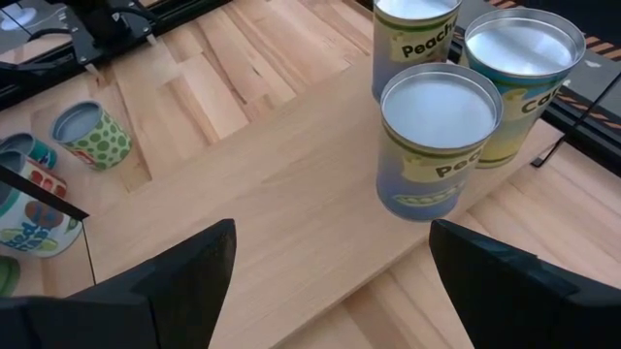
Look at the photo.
The cylindrical silver-topped can at (414, 22) sits 19 centimeters from the gripper's fingertips.
